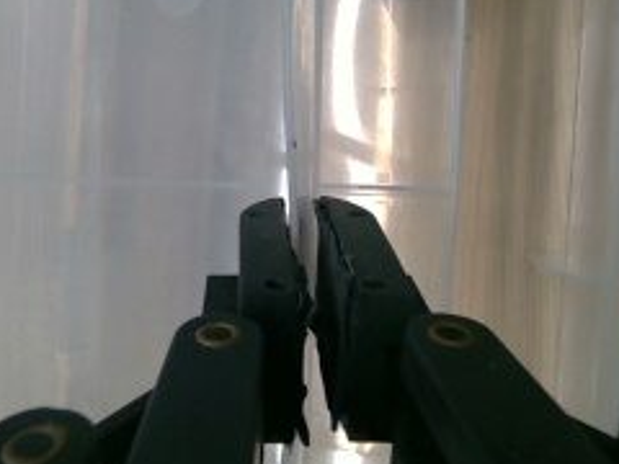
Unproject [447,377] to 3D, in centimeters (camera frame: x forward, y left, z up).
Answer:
(6.9, -1.6, -1.7)

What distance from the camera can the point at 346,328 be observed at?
8.6 cm

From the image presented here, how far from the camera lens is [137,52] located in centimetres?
27.9

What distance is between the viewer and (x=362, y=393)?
3.35 inches

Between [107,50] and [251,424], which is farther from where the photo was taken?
[107,50]

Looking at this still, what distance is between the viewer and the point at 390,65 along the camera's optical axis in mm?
288

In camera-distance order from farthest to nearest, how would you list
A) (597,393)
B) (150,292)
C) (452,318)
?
(150,292), (597,393), (452,318)

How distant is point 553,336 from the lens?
261mm

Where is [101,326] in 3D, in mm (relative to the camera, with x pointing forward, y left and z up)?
(286, 109, -50)

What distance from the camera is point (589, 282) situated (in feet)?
0.832

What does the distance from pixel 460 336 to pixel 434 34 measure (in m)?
0.235

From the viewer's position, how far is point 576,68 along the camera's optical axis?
0.254m

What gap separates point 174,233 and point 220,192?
1.29 inches

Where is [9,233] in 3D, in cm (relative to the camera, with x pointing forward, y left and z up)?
(30.1, 17.0, -0.1)

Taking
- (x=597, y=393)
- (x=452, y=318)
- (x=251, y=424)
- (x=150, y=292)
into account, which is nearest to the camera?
(x=251, y=424)

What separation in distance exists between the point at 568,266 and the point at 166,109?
0.201 m

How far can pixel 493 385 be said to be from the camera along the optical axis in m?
0.068

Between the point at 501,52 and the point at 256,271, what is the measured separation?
21.4 centimetres

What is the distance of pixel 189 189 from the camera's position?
27.3cm

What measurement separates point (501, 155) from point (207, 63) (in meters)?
0.145

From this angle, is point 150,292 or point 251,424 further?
point 150,292

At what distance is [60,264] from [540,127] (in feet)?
0.813

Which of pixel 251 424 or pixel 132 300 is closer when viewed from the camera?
pixel 251 424
